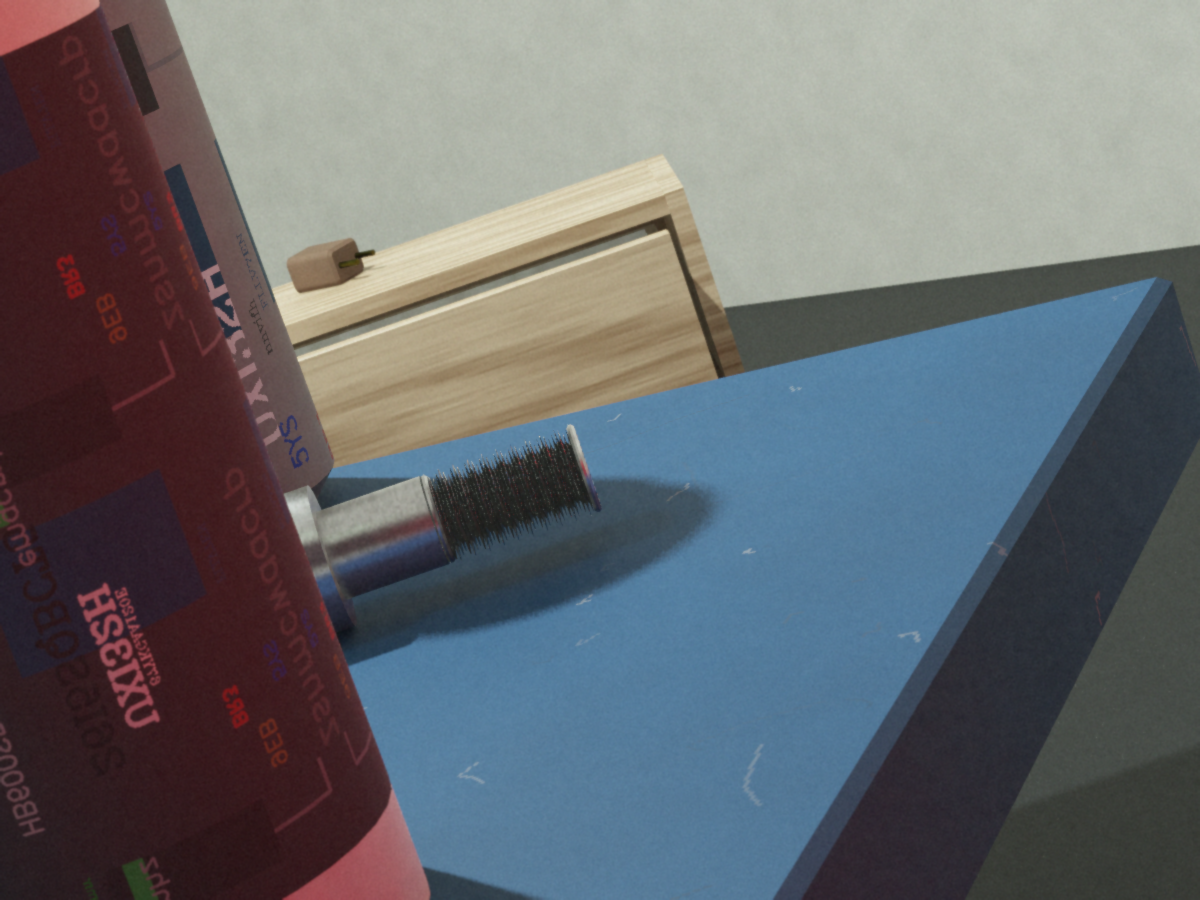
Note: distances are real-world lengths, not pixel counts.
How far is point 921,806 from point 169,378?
11.6 centimetres

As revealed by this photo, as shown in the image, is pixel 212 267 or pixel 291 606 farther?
pixel 212 267

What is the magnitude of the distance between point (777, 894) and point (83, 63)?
0.127 meters

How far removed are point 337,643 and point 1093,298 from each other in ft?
0.744

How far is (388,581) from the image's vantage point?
559 millimetres

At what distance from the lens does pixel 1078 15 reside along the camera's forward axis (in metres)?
4.447

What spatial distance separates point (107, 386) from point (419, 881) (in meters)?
0.081

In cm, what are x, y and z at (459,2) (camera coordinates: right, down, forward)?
(-21.5, -68.4, 514.9)

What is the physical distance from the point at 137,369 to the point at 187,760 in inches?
1.82

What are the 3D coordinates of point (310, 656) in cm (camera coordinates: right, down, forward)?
(-3.5, 2.5, 41.2)

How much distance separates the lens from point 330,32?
535.4 cm

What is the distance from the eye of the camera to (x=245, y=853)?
40.1 centimetres

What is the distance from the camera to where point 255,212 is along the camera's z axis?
564.1 cm

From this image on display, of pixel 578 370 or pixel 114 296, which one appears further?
pixel 578 370

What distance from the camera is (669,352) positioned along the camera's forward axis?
2.188m

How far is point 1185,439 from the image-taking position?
1.952ft

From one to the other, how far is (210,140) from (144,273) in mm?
243

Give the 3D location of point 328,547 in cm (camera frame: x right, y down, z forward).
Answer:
(-4.5, 1.6, 55.4)

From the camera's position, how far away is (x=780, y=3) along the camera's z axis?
187.21 inches

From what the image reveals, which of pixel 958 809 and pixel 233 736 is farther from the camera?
pixel 958 809

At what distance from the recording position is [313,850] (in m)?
0.407

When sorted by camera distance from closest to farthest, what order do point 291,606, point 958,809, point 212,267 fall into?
point 291,606 → point 958,809 → point 212,267

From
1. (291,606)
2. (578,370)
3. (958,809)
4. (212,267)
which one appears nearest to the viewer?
(291,606)
